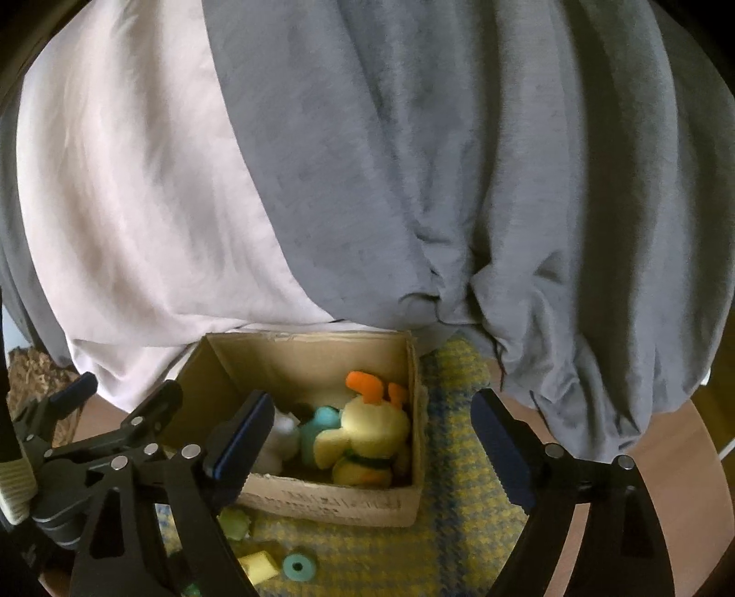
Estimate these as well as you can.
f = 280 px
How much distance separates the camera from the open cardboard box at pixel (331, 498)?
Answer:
0.159 m.
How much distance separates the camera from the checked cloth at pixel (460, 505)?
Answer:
0.245 m.
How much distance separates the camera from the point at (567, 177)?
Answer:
0.184 m.
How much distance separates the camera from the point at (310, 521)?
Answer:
0.242 m.
